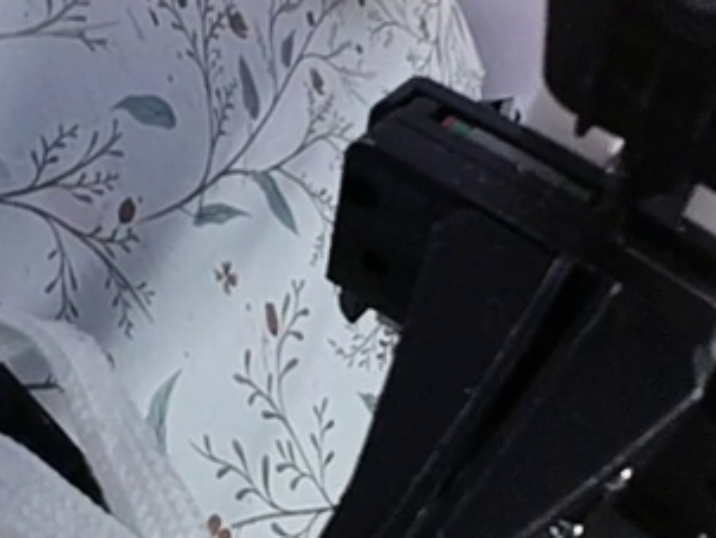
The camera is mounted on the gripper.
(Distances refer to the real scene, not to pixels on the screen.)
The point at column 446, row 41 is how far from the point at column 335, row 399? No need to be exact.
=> 32 centimetres
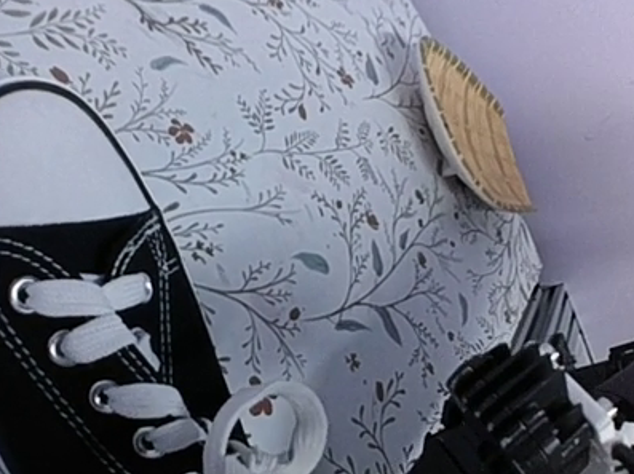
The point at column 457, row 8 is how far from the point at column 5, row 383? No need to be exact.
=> 63 centimetres
